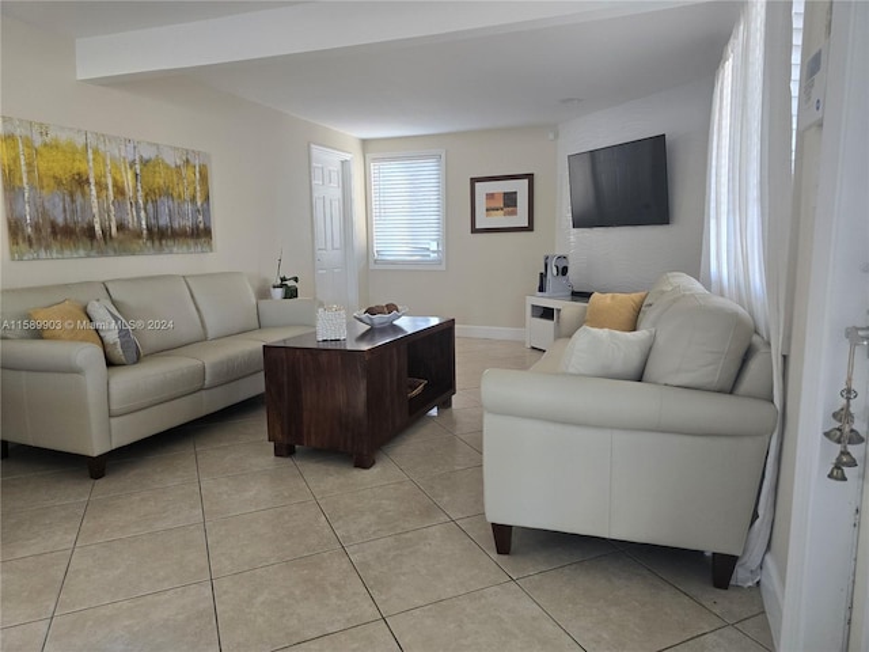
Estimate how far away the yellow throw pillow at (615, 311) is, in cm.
335.2
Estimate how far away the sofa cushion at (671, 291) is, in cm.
285.4
